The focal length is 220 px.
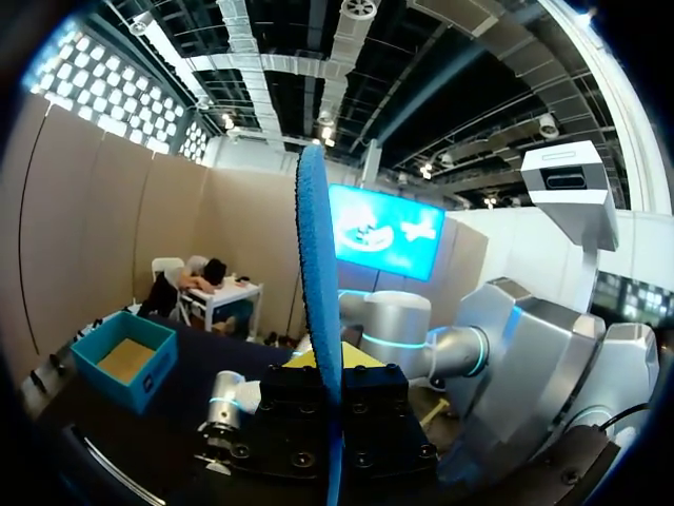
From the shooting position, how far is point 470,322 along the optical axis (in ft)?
1.601

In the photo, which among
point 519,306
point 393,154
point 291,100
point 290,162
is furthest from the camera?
point 290,162

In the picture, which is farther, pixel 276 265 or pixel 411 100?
pixel 411 100

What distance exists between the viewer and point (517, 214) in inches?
88.39

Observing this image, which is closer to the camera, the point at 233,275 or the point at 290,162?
the point at 233,275

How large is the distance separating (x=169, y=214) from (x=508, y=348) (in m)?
2.912

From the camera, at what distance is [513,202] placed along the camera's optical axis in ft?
16.615

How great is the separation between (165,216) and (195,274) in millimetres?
965

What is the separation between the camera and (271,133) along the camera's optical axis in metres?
5.862

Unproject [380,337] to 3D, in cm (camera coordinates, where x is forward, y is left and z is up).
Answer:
(35.9, -7.8, -13.6)

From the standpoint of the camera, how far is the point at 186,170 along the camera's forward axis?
2069 millimetres

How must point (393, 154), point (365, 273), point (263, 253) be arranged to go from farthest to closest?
point (393, 154)
point (263, 253)
point (365, 273)

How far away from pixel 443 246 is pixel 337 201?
1277 mm

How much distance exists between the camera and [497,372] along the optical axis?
1.082 feet

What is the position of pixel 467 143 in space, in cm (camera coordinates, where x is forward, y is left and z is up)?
(414.8, -316.2, 274.7)

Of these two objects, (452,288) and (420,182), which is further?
(420,182)

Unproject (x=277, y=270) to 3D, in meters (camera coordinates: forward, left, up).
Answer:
(2.376, 0.631, -0.131)

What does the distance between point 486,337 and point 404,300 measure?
26.2 cm

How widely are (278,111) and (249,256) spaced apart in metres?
4.797

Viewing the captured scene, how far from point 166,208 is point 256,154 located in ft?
18.496

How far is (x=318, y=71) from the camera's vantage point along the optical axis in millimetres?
2937

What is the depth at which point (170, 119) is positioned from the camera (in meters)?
4.082

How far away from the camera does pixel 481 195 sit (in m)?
6.157
